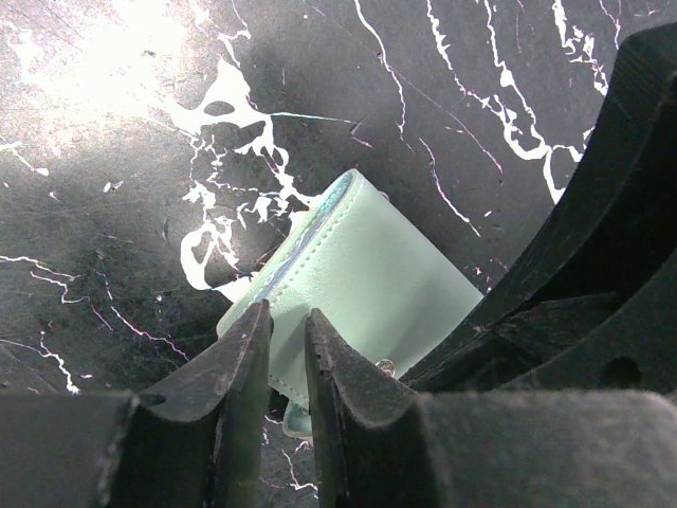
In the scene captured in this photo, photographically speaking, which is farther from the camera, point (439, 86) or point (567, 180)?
point (567, 180)

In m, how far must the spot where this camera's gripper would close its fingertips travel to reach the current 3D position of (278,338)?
0.011

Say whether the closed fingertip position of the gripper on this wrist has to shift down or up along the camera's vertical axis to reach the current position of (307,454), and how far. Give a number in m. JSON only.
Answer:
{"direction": "down", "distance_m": 0.062}

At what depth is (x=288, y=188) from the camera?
16.1cm

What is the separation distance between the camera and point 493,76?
0.651 ft

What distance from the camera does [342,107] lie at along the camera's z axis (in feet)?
0.546

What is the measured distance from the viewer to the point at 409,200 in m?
0.187

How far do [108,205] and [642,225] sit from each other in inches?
5.29

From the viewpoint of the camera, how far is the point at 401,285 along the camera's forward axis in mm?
170

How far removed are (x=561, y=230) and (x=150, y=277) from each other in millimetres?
116

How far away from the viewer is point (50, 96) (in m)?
0.121

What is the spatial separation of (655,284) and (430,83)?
129 mm

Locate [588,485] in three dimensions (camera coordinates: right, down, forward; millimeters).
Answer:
(16, 15, 31)

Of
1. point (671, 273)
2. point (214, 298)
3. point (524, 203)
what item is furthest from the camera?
point (524, 203)

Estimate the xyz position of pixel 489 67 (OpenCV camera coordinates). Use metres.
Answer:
(0.062, -0.077, 0.196)

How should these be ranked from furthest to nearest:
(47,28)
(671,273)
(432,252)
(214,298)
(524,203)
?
(524,203), (432,252), (214,298), (47,28), (671,273)

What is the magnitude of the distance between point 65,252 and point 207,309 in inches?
1.91

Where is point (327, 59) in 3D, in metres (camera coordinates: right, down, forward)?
(-0.004, -0.068, 0.161)

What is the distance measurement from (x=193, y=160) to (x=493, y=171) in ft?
0.428

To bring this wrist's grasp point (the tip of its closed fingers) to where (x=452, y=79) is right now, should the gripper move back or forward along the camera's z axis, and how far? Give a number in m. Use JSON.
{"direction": "forward", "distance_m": 0.040}

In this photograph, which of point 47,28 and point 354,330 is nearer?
point 47,28

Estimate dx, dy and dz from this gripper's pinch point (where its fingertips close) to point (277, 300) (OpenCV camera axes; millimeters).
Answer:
(-2, -4, 2)

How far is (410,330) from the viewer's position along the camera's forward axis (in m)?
0.175

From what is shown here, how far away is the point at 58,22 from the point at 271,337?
112 mm

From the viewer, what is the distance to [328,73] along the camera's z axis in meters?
0.162

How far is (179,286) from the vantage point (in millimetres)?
147

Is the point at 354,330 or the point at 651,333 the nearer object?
the point at 651,333
